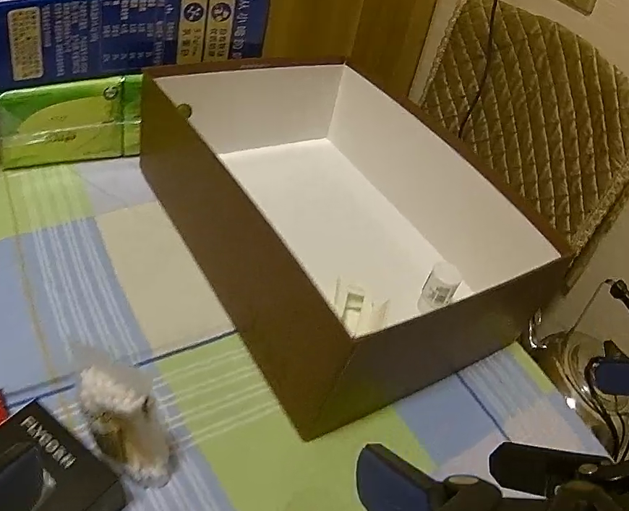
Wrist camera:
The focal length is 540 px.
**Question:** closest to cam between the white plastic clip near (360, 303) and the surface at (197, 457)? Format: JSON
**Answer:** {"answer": "surface at (197, 457)"}

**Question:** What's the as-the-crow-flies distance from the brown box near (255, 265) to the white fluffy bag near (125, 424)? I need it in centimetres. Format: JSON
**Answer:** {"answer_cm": 13.9}

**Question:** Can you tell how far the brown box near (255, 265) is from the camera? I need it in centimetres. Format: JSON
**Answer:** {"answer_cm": 36.6}

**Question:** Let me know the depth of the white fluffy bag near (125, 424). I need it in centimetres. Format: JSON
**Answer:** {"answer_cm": 28.5}

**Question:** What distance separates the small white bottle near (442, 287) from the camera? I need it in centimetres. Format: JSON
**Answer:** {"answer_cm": 45.8}

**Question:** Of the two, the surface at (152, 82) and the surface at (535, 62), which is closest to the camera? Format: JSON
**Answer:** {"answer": "surface at (152, 82)"}

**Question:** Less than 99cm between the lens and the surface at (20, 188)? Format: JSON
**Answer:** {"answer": true}

